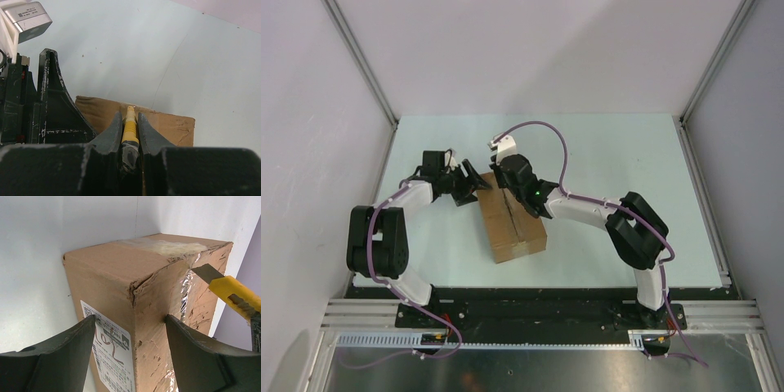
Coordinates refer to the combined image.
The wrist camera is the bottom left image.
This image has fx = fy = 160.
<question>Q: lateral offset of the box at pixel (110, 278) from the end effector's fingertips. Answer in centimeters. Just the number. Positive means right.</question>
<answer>-1.2</answer>
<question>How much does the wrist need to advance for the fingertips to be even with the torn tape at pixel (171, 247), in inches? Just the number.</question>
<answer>2.3</answer>
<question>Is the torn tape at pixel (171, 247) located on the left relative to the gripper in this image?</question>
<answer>No.</answer>
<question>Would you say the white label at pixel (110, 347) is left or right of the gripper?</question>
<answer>left</answer>
